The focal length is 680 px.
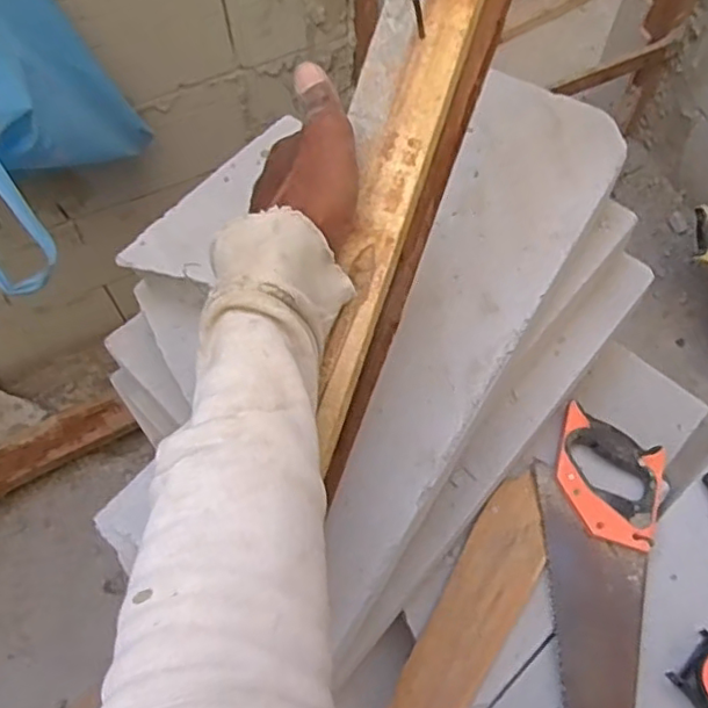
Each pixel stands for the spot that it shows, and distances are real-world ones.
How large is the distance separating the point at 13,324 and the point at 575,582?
1.276 meters

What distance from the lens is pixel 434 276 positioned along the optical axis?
0.614m

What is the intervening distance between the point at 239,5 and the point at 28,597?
121.3cm

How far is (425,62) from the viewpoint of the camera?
40.9 cm

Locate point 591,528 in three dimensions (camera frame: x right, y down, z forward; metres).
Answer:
(0.250, 0.184, 0.696)

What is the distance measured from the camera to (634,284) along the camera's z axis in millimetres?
784

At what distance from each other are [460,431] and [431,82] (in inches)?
10.27

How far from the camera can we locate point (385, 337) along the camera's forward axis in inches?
17.76

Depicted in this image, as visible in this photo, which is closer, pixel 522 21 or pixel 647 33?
pixel 647 33

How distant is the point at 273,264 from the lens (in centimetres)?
34.3

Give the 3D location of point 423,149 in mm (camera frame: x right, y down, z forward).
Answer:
(41, -121, 405)

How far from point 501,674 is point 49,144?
82.8cm

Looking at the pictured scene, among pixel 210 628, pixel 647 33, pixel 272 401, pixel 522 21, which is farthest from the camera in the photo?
pixel 522 21

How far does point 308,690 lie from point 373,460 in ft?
0.876

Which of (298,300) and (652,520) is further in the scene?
(652,520)

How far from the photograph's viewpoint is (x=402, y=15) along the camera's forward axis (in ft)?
1.351

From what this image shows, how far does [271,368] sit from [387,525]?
23.2 centimetres

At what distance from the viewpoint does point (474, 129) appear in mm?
693

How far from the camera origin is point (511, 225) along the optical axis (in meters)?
0.636

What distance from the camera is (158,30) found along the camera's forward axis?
1096mm

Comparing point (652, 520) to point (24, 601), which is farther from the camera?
point (24, 601)

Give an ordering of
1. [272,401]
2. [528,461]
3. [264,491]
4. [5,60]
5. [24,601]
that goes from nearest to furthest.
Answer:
1. [264,491]
2. [272,401]
3. [528,461]
4. [5,60]
5. [24,601]

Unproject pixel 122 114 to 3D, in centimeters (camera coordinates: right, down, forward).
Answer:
(-36.4, -37.6, 109.5)
